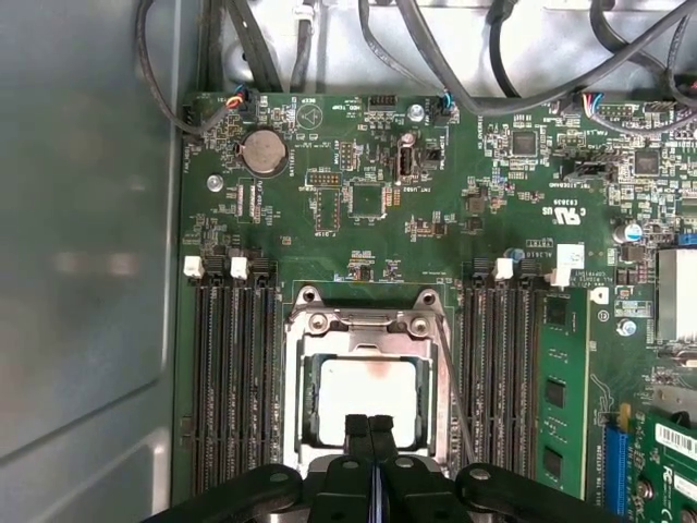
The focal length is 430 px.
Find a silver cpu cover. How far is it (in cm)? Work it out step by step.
Position in the image: (371, 362)
Opposite edges: (285, 378), (447, 381)
Size in pixels = sqrt((447 - 285)^2 + (381 - 378)^2) = 162 px
Actual size: about 7.5 cm
Distance from the camera = focal length * actual size / size in pixels = 430 * 7.5 / 162 = 19.9 cm
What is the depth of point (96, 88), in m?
0.141
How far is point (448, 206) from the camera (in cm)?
20.3
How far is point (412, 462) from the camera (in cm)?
11.4
